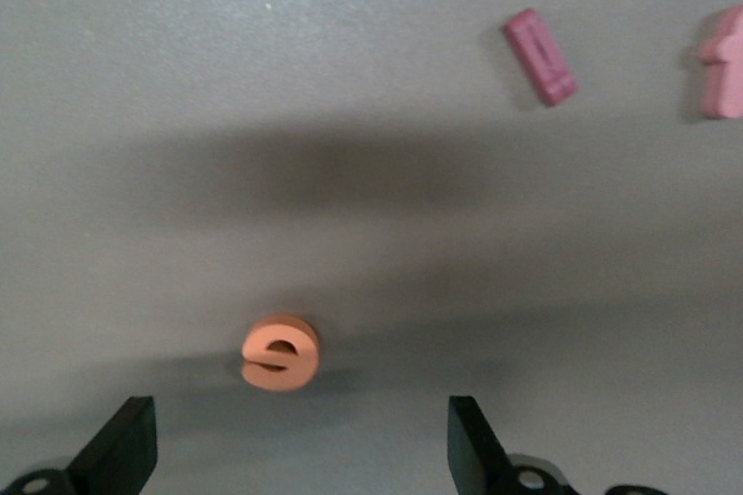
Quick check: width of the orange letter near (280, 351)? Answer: 2.5 cm
